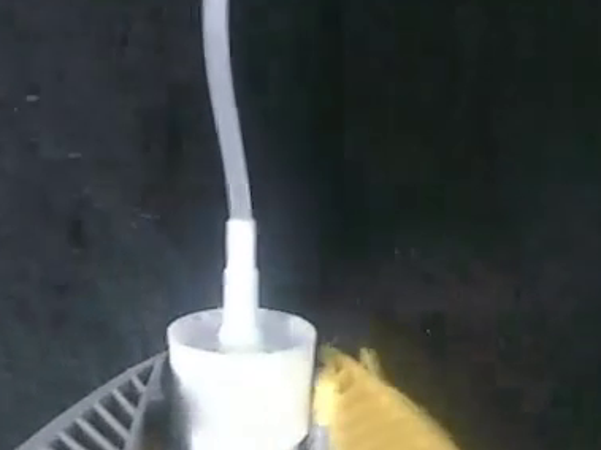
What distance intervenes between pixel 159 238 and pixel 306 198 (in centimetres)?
3.2

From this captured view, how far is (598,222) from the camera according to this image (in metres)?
0.151

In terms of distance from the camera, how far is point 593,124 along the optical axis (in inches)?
5.73

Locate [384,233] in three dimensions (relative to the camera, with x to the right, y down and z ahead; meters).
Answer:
(0.017, 0.002, 0.151)

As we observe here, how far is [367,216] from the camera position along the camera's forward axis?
0.492ft

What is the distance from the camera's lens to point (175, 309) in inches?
6.13

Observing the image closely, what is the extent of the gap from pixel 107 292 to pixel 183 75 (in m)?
0.049

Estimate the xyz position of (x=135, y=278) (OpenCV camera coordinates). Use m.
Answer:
(-0.035, 0.011, 0.152)

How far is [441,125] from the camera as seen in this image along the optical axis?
0.145 m

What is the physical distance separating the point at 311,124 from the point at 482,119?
0.032 m

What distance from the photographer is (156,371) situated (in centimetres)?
12.2

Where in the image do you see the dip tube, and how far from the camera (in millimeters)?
(222, 94), 133 millimeters

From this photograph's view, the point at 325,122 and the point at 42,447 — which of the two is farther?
the point at 325,122

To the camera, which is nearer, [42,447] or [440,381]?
[42,447]

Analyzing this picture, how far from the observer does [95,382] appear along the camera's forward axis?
0.524 feet

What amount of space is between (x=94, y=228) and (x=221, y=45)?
1.85 inches

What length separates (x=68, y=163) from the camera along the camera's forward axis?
14.4 cm
